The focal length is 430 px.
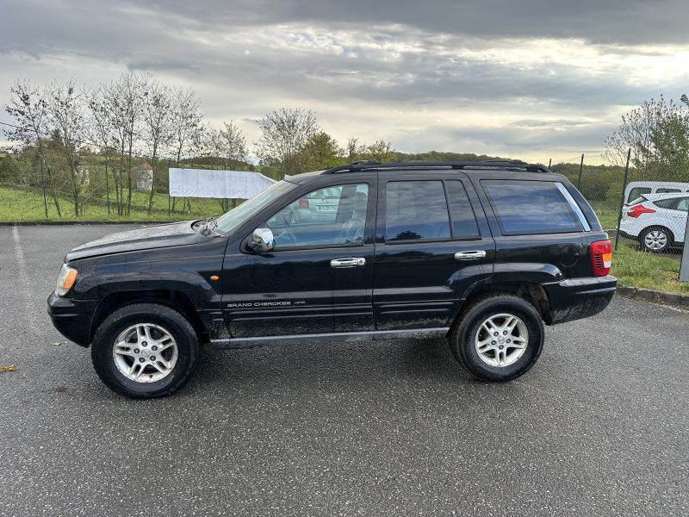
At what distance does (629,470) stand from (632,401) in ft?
3.35

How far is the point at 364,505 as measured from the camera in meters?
2.33

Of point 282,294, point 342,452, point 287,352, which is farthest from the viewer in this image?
point 287,352

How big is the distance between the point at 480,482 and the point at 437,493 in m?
0.28

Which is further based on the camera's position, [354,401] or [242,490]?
[354,401]

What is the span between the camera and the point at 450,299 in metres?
3.62

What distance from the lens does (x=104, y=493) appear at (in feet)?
7.84

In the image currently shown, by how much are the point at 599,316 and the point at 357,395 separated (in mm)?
3881

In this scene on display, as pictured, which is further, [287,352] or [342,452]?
[287,352]

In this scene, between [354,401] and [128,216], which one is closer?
[354,401]

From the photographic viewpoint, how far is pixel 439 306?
362cm

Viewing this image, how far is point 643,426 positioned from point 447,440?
1.47 meters

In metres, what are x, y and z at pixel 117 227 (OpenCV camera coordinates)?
(-7.53, -1.04, 14.39)

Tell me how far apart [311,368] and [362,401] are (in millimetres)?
747

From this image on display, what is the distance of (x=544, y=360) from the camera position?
4.24 meters

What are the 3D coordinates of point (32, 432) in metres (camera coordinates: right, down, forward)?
(-2.10, 1.17, 2.92)

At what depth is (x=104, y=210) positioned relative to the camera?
56.5ft

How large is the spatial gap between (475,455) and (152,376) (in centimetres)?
246

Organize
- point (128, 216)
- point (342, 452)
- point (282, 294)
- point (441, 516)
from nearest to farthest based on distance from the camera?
1. point (441, 516)
2. point (342, 452)
3. point (282, 294)
4. point (128, 216)

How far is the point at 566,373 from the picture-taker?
3.95m

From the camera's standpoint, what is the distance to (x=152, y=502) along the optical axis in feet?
7.64

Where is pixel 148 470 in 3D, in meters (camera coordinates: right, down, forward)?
(-1.17, 1.26, 2.59)

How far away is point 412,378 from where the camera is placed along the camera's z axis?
3797mm
